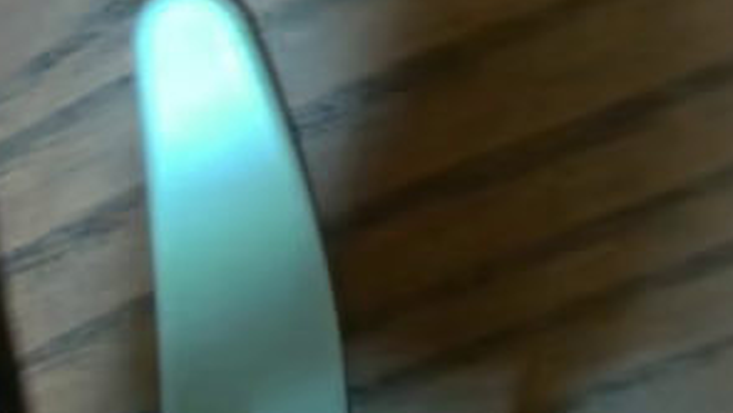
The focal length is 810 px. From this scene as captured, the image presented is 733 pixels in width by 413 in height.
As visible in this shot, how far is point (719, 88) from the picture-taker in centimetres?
8.0

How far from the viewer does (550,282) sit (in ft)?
0.286

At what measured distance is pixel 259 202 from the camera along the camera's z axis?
8.5cm

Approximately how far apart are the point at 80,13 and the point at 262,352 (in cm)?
4.1

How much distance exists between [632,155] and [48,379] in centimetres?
7.0

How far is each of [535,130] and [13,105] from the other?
0.054 metres

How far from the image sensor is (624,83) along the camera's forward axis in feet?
0.263

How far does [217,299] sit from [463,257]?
27 mm

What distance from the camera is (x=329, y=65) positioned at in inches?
3.19

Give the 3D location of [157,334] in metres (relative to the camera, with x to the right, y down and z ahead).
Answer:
(-0.024, 0.015, 0.091)

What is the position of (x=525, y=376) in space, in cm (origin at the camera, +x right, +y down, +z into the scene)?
(1.8, 1.9, 9.1)

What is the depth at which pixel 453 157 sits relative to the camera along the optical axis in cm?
8.3

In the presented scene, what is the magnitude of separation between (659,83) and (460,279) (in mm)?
29

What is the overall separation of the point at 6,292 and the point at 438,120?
0.052 meters

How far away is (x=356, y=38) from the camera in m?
0.080

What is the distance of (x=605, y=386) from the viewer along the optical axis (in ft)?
0.298

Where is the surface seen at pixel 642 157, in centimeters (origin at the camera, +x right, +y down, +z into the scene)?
(2.8, -0.5, 8.2)

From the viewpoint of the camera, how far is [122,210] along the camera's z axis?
0.285 ft
